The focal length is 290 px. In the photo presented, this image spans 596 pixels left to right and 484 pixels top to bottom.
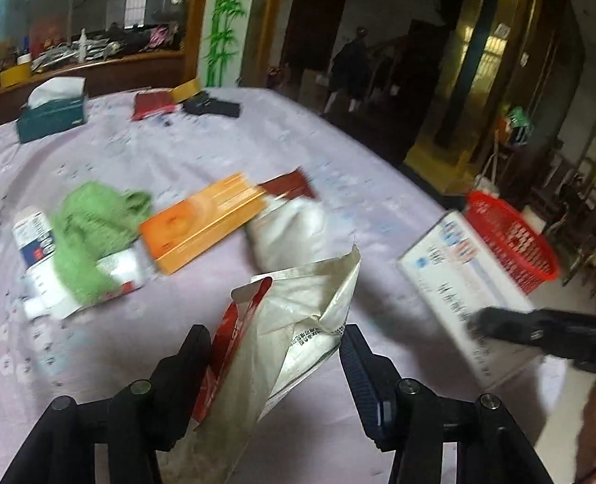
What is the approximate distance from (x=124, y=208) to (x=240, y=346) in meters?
0.179

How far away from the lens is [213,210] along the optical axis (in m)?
0.217

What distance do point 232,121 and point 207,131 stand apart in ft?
0.241

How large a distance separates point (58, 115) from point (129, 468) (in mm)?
564

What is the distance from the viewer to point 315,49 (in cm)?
406.5

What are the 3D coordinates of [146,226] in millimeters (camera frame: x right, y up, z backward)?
(-123, 14, -211)

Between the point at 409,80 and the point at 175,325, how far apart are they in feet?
11.683

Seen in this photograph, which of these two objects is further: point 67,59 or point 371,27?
point 371,27

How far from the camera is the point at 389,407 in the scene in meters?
0.068

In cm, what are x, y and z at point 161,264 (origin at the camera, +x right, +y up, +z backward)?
(-10.1, -1.6, -19.5)

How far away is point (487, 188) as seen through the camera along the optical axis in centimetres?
193.6

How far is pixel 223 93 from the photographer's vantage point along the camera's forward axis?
0.621 metres

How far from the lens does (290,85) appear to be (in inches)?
159.86

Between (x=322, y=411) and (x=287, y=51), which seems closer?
(x=322, y=411)

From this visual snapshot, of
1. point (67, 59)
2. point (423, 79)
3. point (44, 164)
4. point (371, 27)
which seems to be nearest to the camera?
point (44, 164)

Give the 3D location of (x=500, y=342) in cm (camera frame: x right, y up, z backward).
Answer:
(12.5, -5.8, -13.5)

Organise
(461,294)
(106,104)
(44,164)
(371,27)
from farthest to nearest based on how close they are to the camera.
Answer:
(371,27) > (106,104) > (44,164) > (461,294)

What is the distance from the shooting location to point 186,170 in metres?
0.324

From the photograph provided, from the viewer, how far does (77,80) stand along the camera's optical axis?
0.342m

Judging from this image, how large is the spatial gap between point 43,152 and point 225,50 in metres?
0.827

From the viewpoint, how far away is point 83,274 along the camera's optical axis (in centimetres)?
13.3

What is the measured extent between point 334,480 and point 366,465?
23 millimetres

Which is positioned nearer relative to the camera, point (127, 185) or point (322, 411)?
point (322, 411)
